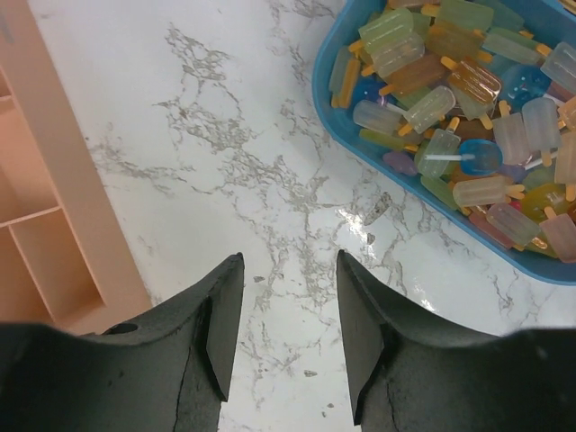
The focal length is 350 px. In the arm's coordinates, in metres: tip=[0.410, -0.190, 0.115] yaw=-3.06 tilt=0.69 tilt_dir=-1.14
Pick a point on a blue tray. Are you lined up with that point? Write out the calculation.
Blue tray: pixel (553, 24)
Spot straight below the gripper: (331, 210)
Error right in the image ≈ 0.109 m
Error up in the image ≈ 0.102 m
Image right, in the arm's axes = (cos(yaw), sin(yaw)) = (cos(-3.06), sin(-3.06)) = (-0.997, -0.082)
Image up, in the arm's axes = (-sin(yaw), cos(yaw)) = (0.082, -0.997)
Move = error right × image right + error up × image up = 0.109 × (-0.997, -0.082) + 0.102 × (0.082, -0.997) = (-0.100, -0.111) m
New position = tip + move = (0.410, -0.190) + (-0.100, -0.111) = (0.310, -0.301) m
Distance to move = √((-0.100)² + (-0.111)²) = 0.149 m
Lined up (within 0.02 m)? 0.149 ≥ 0.02, so no
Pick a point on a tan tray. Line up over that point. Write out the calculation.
Tan tray: pixel (70, 278)
Spot straight below the gripper: (331, 210)
Error right in the image ≈ -0.198 m
Error up in the image ≈ -0.057 m
Image right, in the arm's axes = (cos(yaw), sin(yaw)) = (cos(-3.06), sin(-3.06)) = (-0.997, -0.082)
Image up, in the arm's axes = (-sin(yaw), cos(yaw)) = (0.082, -0.997)
Move = error right × image right + error up × image up = -0.198 × (-0.997, -0.082) + (-0.057) × (0.082, -0.997) = (0.193, 0.073) m
New position = tip + move = (0.410, -0.190) + (0.193, 0.073) = (0.603, -0.117) m
Distance to move = √(0.193² + 0.073²) = 0.206 m
Lined up before moving (within 0.02 m)? 0.206 ≥ 0.02, so no
